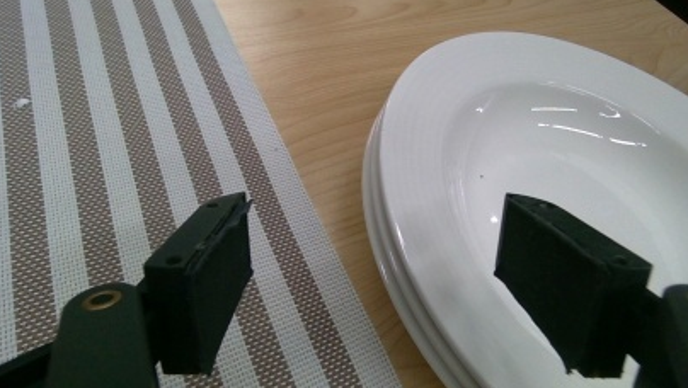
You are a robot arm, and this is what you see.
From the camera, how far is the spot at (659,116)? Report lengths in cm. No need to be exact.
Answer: 20 centimeters
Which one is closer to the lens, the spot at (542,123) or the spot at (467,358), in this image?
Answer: the spot at (467,358)
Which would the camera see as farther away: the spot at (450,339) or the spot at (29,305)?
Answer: the spot at (29,305)
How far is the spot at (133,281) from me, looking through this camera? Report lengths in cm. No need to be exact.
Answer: 14 centimeters
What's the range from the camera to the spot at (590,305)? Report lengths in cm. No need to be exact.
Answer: 7 centimeters
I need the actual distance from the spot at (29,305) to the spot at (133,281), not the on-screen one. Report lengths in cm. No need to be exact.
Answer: 3 centimeters
